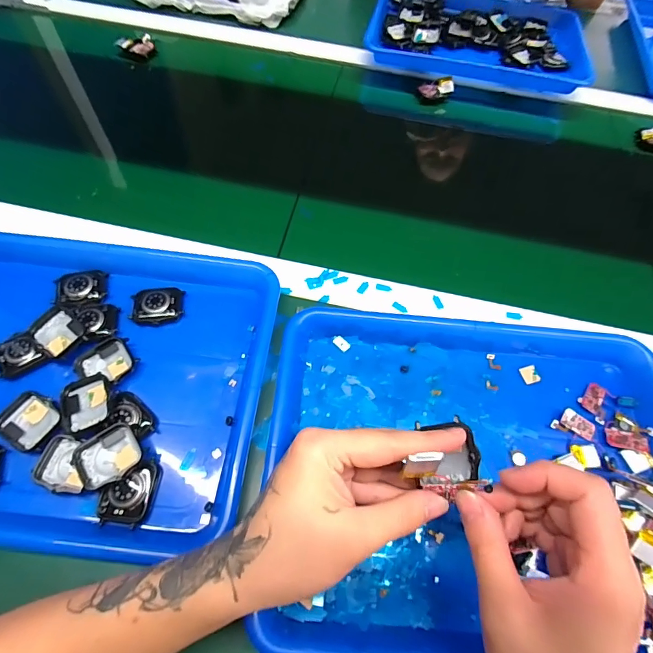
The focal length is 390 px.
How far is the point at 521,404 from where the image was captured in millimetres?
342

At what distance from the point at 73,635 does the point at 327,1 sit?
90.1 cm

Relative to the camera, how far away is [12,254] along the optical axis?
1.370 feet

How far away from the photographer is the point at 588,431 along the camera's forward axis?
1.083 feet

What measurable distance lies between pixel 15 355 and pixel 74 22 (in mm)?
668

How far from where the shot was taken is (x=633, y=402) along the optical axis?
0.342 metres

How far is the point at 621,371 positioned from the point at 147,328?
0.437 meters

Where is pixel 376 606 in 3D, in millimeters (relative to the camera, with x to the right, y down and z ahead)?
(34, 191, 270)

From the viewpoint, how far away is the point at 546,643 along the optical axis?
0.578 feet

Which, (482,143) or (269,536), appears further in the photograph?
(482,143)

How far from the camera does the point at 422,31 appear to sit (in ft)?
1.932

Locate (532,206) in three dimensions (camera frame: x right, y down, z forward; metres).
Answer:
(0.749, -0.434, 1.413)

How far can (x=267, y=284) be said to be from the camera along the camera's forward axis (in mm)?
364

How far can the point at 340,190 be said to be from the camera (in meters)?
1.347

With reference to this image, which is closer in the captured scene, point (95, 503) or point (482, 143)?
point (95, 503)

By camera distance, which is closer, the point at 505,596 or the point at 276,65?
the point at 505,596

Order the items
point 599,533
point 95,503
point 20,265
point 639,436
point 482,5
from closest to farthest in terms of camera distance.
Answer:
point 599,533, point 95,503, point 639,436, point 20,265, point 482,5

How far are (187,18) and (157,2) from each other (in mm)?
56

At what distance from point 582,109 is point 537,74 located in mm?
93

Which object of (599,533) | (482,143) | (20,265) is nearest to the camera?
(599,533)

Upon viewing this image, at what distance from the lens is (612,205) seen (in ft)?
4.145

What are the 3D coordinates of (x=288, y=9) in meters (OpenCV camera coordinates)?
(-0.060, -0.505, 0.622)

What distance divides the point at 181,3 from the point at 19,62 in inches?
11.45
